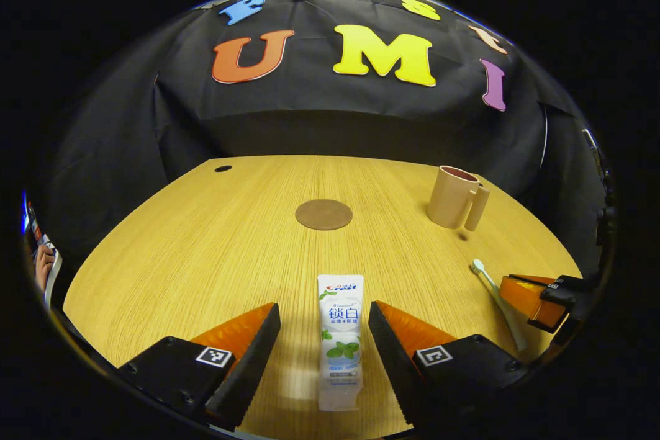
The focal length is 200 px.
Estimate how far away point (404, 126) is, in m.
0.531
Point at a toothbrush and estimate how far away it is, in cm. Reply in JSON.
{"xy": [476, 267], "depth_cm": 21.5}
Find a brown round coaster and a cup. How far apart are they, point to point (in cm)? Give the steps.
Brown round coaster: pixel (321, 215), depth ≈ 32.6 cm
Cup: pixel (460, 191), depth ≈ 25.0 cm
Difference in the image plane ≈ 21.6 cm
Depth difference = 32.6 − 25.0 = 7.6 cm
Total distance = √(difference in the image plane² + depth difference²) = √(21.6² + 7.6²) = 22.9 cm
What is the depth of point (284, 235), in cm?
27.6
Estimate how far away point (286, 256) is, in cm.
24.2
